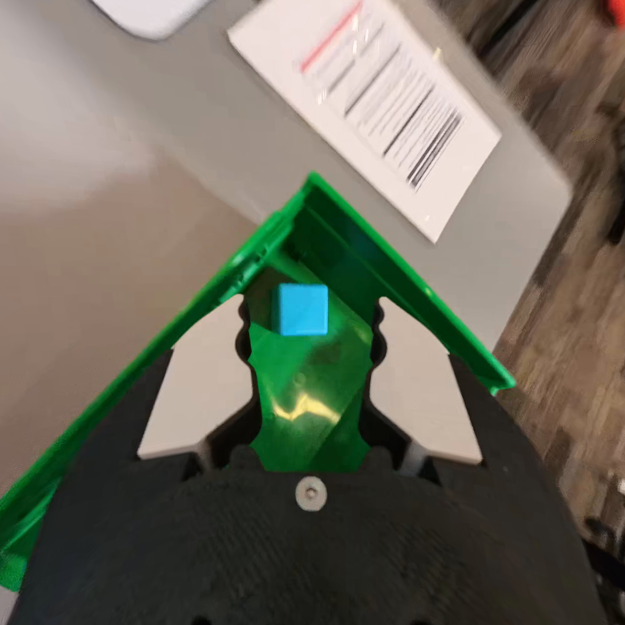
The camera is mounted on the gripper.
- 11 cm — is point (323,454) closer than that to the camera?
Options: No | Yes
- No
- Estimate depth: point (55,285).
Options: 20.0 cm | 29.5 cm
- 20.0 cm
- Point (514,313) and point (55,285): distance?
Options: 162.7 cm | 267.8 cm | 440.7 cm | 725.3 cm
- 162.7 cm
